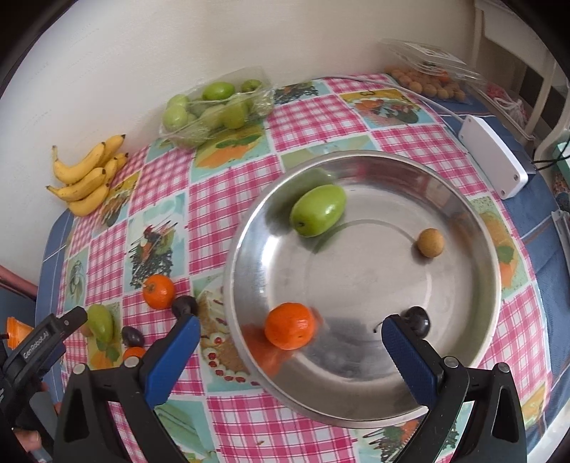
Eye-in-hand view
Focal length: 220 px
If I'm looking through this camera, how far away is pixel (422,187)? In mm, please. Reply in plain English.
About 179 mm from the camera.
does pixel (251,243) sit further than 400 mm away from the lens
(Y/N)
N
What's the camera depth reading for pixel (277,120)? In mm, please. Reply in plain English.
The camera is 286 mm from pixel (277,120).
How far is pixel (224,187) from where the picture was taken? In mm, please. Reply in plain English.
It's 249 mm away.
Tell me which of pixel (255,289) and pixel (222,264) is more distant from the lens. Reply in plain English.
Pixel (222,264) lies farther out.
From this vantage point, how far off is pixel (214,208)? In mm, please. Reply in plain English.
About 240 mm from the camera.
